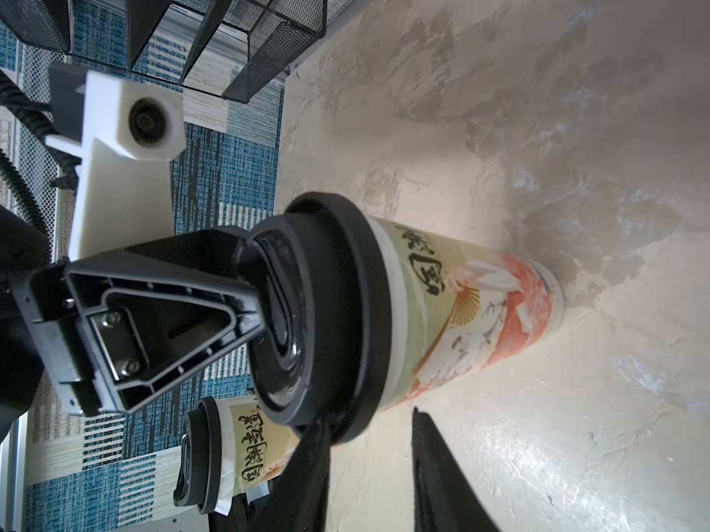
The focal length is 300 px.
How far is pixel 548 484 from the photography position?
0.20 meters

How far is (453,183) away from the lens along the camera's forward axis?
0.28 m

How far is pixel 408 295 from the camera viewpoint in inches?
4.16

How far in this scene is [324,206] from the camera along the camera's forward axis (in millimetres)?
112

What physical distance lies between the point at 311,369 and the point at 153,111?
0.15m

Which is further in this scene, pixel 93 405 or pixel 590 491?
pixel 590 491

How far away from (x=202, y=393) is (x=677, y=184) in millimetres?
869

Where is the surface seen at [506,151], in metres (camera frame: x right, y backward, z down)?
(0.122, -0.233, -0.085)

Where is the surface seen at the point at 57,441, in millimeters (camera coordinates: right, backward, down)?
(-578, -623, 320)

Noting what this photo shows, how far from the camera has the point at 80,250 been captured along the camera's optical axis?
156 mm

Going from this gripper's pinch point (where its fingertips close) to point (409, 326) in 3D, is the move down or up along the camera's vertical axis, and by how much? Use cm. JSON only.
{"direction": "up", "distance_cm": 3.0}

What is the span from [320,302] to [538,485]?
221 millimetres

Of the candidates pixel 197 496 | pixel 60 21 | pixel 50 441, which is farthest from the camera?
pixel 50 441

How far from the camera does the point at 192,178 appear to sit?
67.2 cm

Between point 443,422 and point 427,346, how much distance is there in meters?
0.20

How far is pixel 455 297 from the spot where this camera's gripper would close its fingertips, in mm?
58

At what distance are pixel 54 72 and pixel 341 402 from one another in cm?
19.1

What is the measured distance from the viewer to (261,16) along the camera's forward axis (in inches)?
21.01

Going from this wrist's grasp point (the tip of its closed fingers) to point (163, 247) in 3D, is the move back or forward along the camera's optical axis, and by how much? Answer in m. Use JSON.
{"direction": "forward", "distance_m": 0.076}

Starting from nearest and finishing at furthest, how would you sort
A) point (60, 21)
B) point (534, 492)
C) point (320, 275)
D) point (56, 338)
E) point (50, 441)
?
point (320, 275), point (56, 338), point (534, 492), point (60, 21), point (50, 441)

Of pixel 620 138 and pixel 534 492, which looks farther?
pixel 534 492

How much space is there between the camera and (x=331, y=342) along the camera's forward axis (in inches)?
3.83

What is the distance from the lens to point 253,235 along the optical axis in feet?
0.42

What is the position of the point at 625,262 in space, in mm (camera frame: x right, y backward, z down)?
(160, -168, -2)

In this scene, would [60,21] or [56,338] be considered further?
[60,21]

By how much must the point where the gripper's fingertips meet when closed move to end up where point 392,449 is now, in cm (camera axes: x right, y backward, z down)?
(3.7, -23.5, 13.9)

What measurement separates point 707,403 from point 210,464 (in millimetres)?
334
